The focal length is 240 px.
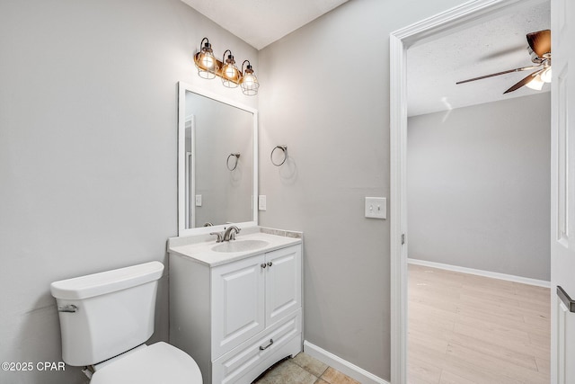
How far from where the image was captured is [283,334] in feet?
5.39

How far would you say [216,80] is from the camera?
1799mm

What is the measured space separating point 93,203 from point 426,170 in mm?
4231

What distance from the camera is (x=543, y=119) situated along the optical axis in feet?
9.98

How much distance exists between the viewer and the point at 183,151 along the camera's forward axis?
1.58 metres

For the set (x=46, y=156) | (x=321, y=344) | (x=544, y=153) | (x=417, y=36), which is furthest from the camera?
(x=544, y=153)

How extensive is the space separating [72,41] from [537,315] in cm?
416

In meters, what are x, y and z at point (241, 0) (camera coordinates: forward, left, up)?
(1.57, 0.30, 1.25)

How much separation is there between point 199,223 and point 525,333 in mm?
2834

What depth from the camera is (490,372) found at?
1594 millimetres

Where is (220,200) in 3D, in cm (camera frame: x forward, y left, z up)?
(187, 52, -7)

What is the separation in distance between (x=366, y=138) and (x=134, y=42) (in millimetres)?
1475

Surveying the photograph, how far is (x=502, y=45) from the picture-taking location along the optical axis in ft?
6.86

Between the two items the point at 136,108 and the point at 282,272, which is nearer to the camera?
the point at 136,108

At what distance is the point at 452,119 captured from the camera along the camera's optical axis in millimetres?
3646

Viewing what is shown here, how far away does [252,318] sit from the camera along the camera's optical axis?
1.43m

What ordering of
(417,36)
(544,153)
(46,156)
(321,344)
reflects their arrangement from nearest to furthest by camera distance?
(46,156) → (417,36) → (321,344) → (544,153)

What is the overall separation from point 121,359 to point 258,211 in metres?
1.28

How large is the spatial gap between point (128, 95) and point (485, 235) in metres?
4.34

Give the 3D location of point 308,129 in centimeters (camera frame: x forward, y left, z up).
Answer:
(178, -16, 46)

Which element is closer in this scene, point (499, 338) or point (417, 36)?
point (417, 36)

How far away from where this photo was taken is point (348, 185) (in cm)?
159

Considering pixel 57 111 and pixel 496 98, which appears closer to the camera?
pixel 57 111
